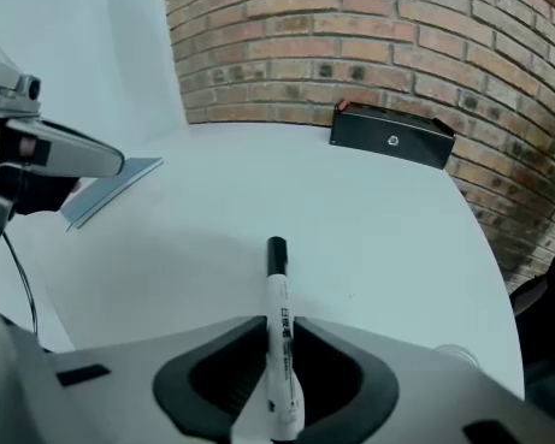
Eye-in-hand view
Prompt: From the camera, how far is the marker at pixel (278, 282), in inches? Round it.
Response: 5 inches.

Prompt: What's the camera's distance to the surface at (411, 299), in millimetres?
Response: 122 millimetres.

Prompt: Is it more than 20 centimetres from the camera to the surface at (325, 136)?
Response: Yep.

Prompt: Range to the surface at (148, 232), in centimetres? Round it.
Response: 20 centimetres.

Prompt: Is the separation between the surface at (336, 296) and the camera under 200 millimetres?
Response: Yep.

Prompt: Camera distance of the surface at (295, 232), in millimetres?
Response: 184 millimetres.

